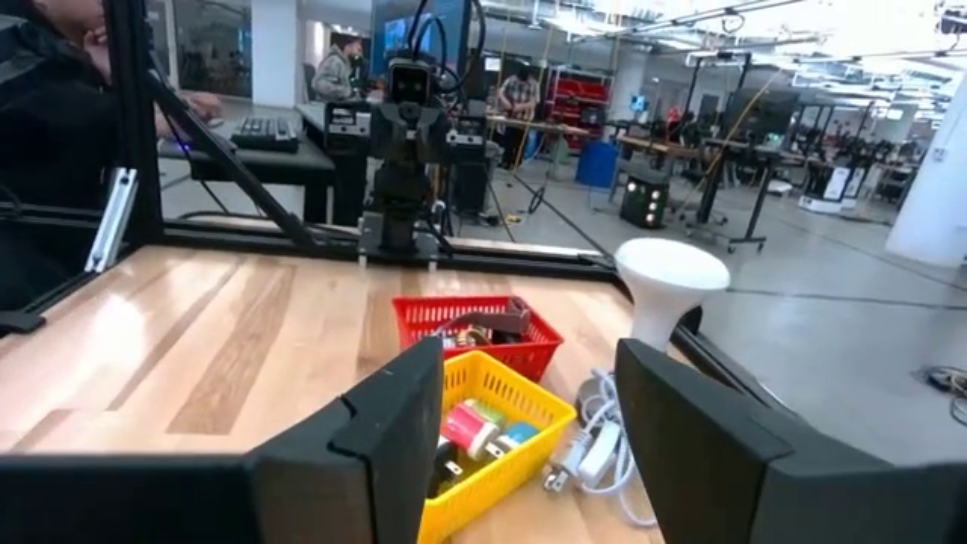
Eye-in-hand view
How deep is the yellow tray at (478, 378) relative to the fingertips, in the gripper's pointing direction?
Approximately 28.5 cm
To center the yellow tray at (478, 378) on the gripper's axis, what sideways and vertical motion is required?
Left 1.7 cm / down 18.5 cm
